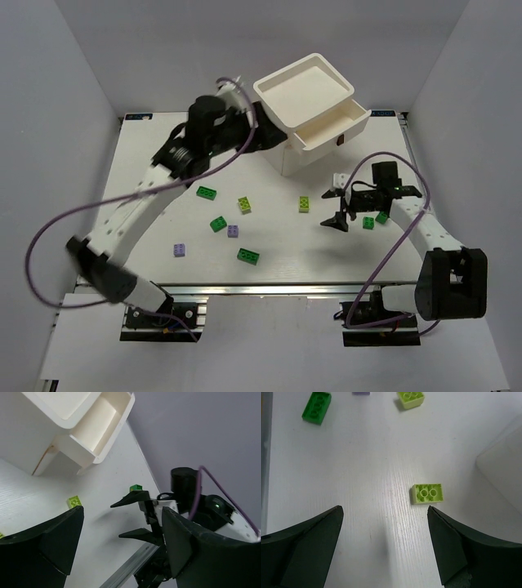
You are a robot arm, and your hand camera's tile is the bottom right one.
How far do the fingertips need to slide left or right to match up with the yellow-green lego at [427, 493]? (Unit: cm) From here, 7 cm to the right.
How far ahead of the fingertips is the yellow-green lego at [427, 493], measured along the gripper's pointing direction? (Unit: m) That'd be 0.08 m.
